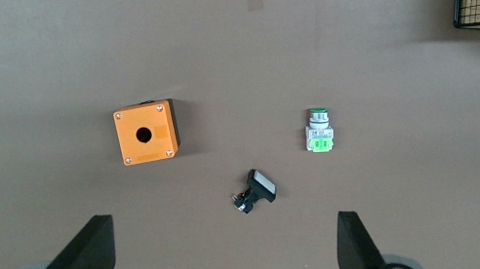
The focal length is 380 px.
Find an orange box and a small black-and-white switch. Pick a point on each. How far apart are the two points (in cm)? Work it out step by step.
Orange box: at (143, 132), depth ≈ 52.5 cm
Small black-and-white switch: at (257, 190), depth ≈ 56.4 cm
Difference across the image ≈ 18.3 cm
Depth difference = 56.4 − 52.5 = 3.9 cm
Distance = √(difference across the image² + depth difference²) = √(18.3² + 3.9²) = 18.7 cm
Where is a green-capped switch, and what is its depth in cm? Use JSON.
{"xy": [319, 130], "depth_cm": 56.6}
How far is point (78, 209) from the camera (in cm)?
58.9
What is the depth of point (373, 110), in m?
0.594
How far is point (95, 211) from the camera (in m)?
0.590
